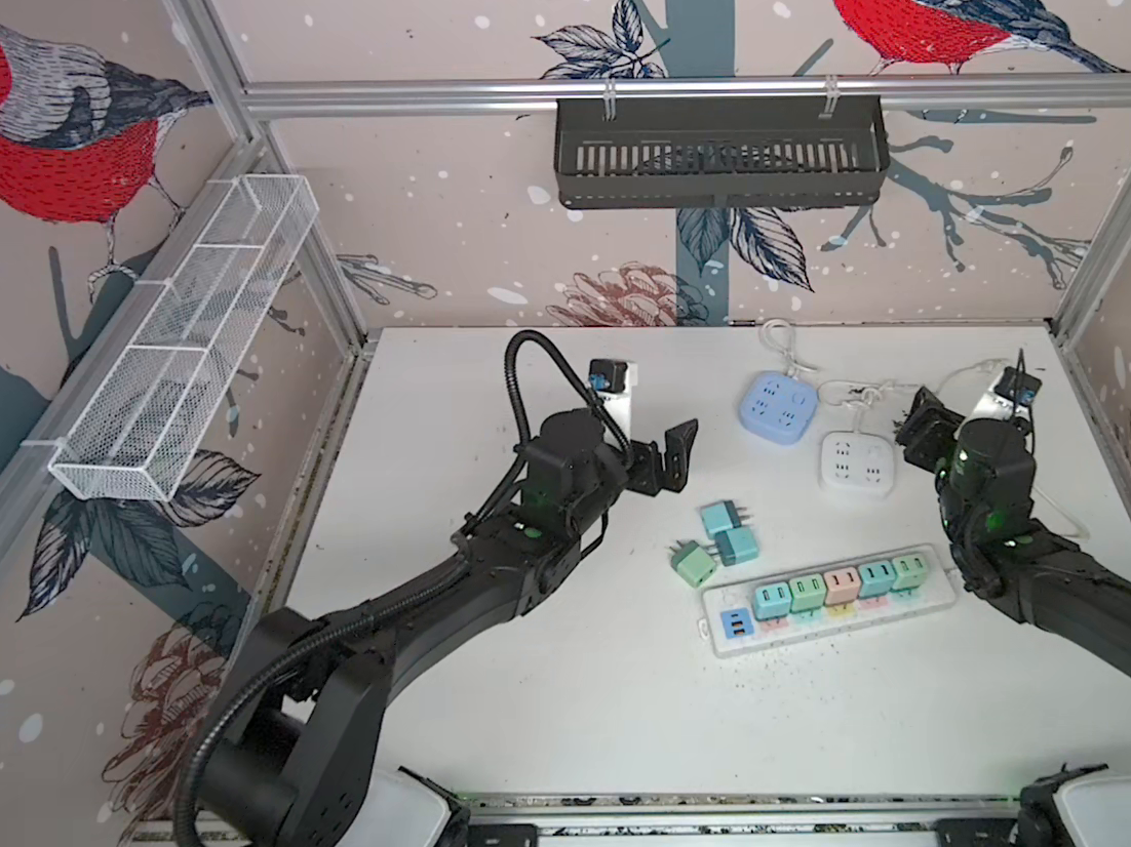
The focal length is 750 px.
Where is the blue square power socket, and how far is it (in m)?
(774, 405), 1.089 m
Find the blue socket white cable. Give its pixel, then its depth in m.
(790, 363), 1.165 m
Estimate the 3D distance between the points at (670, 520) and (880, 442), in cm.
31.8
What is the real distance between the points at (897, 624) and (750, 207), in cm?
61.9
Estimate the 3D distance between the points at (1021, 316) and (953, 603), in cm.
58.2
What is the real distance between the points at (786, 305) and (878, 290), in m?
0.150
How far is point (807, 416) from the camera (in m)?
1.083
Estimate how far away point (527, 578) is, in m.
0.613
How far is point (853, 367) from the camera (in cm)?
116.7
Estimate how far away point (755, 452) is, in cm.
108.4
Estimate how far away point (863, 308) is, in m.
1.248
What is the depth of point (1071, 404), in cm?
113.4
